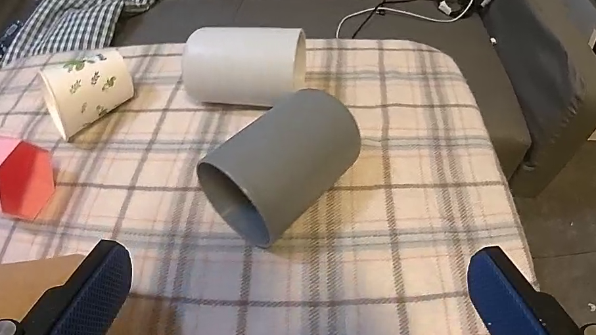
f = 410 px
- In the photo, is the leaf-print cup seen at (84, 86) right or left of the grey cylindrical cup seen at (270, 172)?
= left
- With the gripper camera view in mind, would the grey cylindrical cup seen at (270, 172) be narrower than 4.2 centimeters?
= no
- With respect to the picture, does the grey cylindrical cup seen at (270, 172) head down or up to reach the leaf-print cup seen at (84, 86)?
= up
